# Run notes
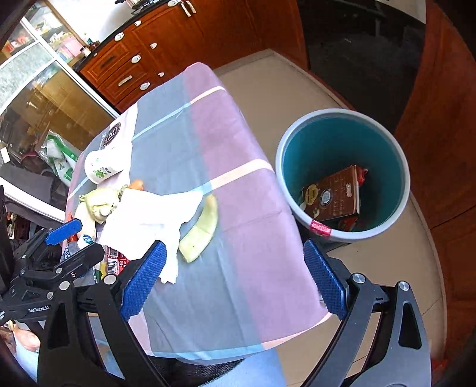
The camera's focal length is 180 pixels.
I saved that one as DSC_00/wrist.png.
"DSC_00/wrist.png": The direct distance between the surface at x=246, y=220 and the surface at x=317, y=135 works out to 24.3cm.
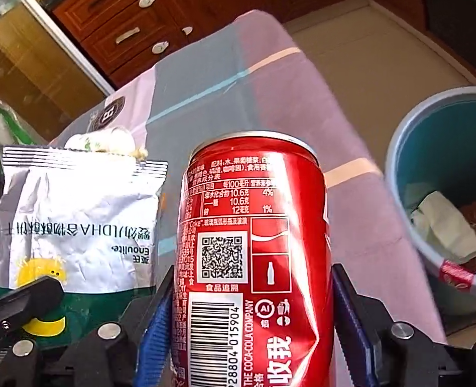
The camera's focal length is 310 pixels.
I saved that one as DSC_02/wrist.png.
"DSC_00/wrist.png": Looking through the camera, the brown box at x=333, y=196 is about 35.4cm away.
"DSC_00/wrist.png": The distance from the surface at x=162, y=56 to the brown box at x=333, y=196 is 129.2cm.
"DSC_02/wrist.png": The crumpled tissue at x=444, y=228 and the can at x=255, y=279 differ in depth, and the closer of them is the can.
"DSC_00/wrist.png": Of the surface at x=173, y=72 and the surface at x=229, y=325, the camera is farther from the surface at x=173, y=72.
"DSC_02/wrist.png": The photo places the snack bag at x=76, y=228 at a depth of 14.6cm.
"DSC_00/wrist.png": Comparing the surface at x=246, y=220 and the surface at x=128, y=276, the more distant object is the surface at x=246, y=220.
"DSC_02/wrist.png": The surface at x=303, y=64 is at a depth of 33.7cm.
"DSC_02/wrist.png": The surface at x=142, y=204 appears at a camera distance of 16.3cm.
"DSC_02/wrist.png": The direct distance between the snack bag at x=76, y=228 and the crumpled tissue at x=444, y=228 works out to 43.0cm.
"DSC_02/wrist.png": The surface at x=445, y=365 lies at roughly 5.9cm from the camera.
